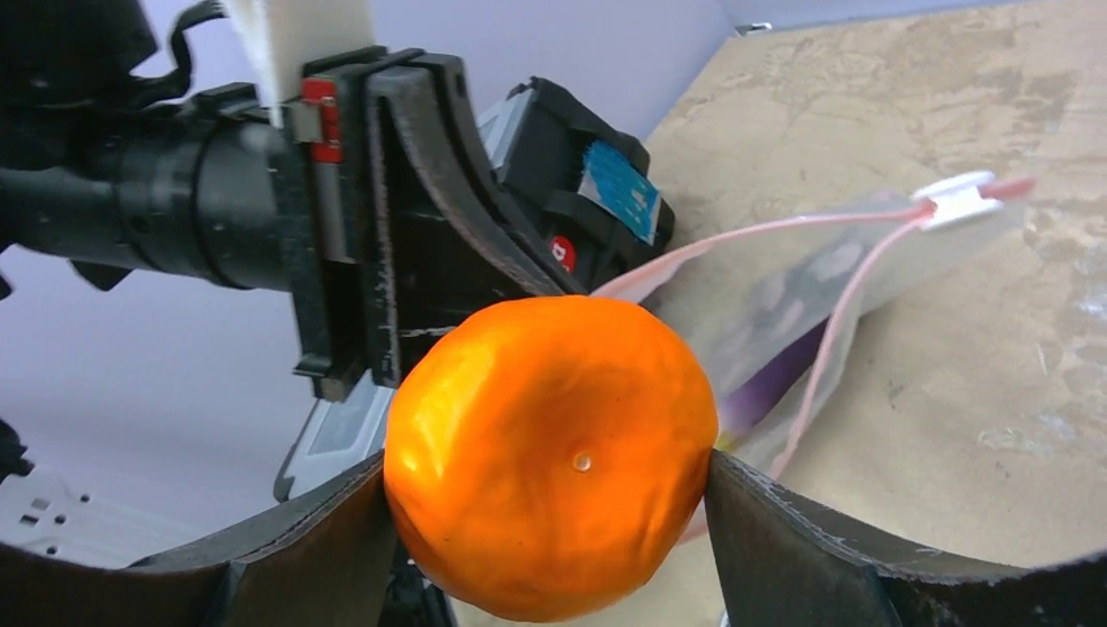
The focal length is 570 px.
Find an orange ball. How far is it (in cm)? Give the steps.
Position in the image: (555, 425)
Edges: (384, 458), (709, 458)
Apparent size = 709 − 384 = 325 px
Physical size ≈ 7.5 cm
Depth = focal length × physical size / apparent size = 570 × 7.5 / 325 = 13.2 cm
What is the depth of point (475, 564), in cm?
11.3
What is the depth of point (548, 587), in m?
0.116
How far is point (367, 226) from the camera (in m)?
0.155
